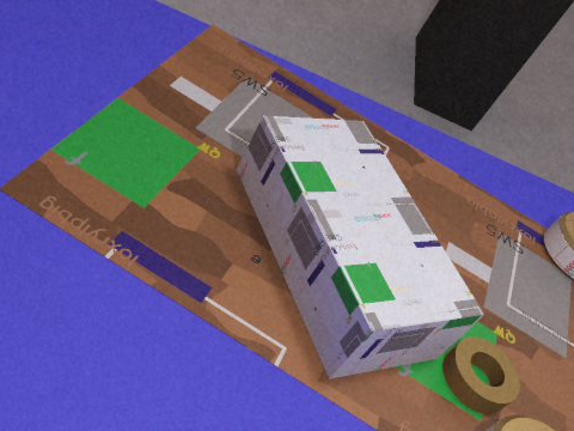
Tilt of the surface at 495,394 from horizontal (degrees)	0 degrees
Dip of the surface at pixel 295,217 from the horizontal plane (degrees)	90 degrees
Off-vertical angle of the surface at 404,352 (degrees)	0 degrees
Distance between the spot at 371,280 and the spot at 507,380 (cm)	16 cm
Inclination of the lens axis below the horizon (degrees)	41 degrees
